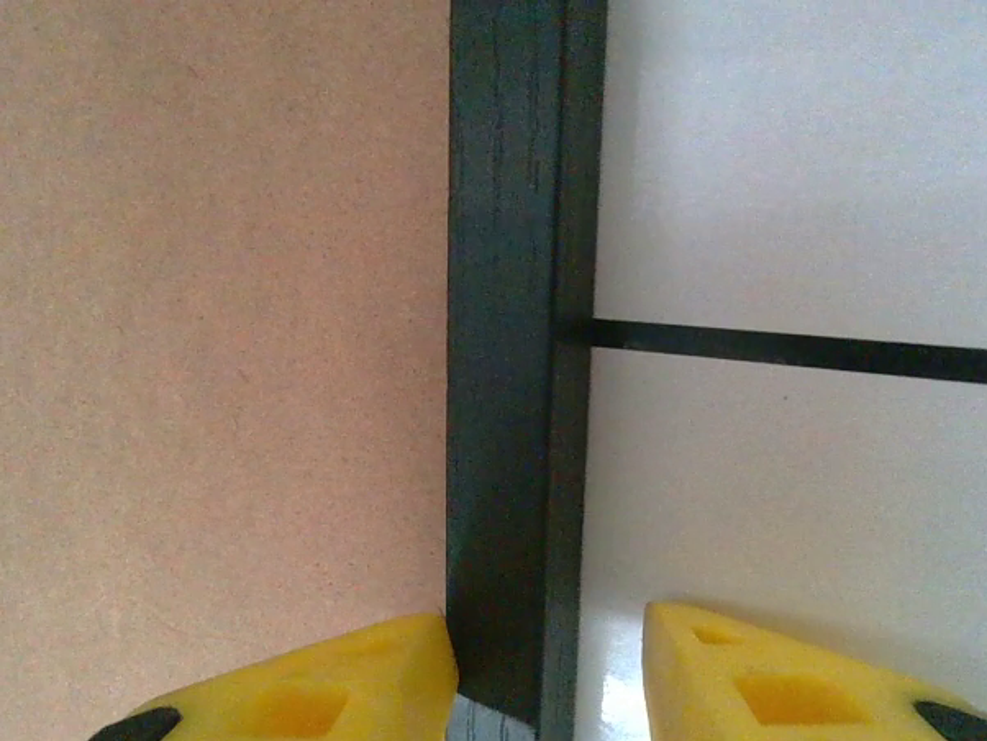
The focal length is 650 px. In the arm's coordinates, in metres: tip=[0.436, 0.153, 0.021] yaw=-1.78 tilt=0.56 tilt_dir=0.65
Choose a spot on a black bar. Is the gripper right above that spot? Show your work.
Black bar: at (527, 58)
Where the gripper would land: (538, 639)
Gap right in the picture ≈ 0.004 m
Gap up in the picture ≈ 0.076 m
Picture right, in the arm's axes = (cos(yaw), sin(yaw)) = (cos(-1.78), sin(-1.78)) = (-0.208, -0.978)
Picture up, in the arm's axes = (-sin(yaw), cos(yaw)) = (0.978, -0.208)
Move = gap right * picture right + gap up * picture up = 0.004 * (-0.208, -0.978) + 0.076 * (0.978, -0.208) = (0.073, -0.020) m
Goal = tip + move = (0.436, 0.153) + (0.073, -0.020) = (0.509, 0.133) m
Length of the move = sqrt(0.073^2 + (-0.020)^2) = 0.076 m
Lined up (within 0.02 m)? 0.076 >= 0.02, so no
